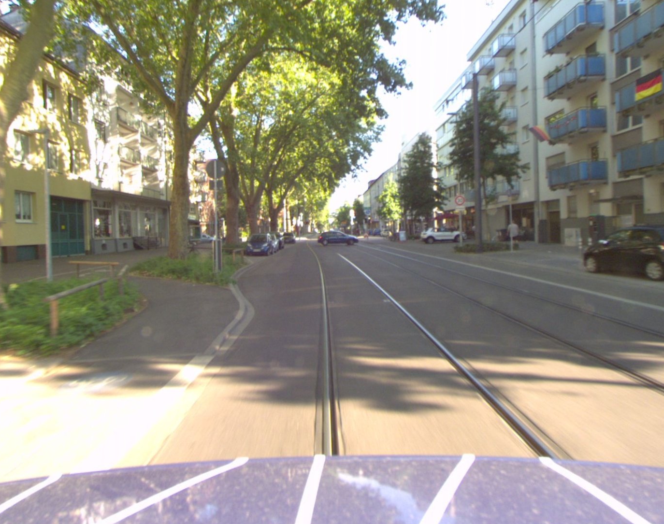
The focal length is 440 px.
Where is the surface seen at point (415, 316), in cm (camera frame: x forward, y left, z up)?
(863, -161, -103)

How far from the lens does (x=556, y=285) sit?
42.4ft

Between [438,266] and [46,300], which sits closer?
[46,300]

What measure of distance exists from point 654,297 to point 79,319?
40.1 ft

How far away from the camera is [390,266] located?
20169 millimetres

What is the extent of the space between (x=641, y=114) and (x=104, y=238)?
3430 centimetres

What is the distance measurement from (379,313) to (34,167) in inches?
983

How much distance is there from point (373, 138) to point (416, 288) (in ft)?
149

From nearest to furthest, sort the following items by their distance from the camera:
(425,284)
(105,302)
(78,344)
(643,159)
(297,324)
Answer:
(78,344), (297,324), (105,302), (425,284), (643,159)

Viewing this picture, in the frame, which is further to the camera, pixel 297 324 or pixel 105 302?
pixel 105 302

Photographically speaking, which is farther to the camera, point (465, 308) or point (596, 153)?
point (596, 153)

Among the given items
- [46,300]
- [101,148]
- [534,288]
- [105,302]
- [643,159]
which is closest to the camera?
[105,302]

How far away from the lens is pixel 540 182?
101 ft

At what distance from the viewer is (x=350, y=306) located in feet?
32.4

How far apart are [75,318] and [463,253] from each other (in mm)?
22660

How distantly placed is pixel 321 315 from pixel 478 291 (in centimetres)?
498

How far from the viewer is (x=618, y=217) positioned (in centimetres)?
2332

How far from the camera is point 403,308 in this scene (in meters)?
9.54

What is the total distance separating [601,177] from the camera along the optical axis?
23.4 metres

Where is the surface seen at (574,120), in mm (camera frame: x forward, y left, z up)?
(23931, -13187, 7745)

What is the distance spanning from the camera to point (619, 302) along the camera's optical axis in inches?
391

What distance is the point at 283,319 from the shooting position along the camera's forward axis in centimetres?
859

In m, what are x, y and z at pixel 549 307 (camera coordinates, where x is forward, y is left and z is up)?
(9.29, -4.47, -0.92)
